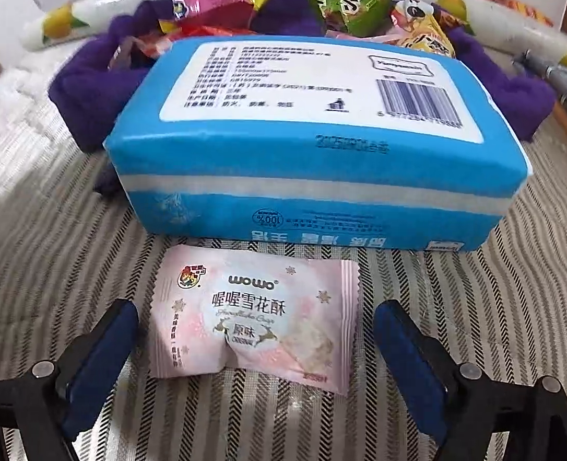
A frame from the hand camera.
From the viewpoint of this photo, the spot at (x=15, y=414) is 4.5 cm away.
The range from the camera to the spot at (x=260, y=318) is 10.7 cm.
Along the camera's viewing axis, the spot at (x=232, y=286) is 11.1 cm out.
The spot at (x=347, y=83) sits 10.8 cm from the camera.
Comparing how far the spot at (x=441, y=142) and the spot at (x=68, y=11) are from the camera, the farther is the spot at (x=68, y=11).
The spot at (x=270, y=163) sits 10.1 cm from the camera.
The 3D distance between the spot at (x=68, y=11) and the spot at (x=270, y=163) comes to 40.7 cm.
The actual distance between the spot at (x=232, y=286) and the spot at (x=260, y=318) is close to 1.5 cm.
